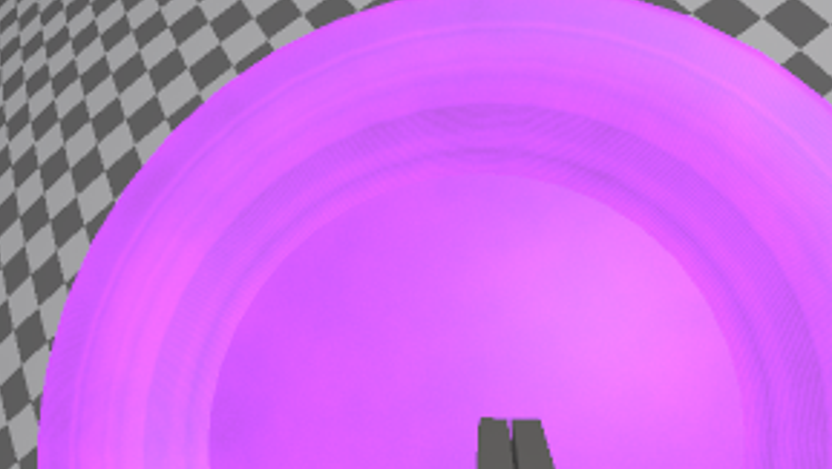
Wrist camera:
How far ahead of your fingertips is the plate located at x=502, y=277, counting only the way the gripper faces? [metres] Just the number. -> 0.050
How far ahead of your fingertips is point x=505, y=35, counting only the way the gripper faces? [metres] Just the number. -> 0.078
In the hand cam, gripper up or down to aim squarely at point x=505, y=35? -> up
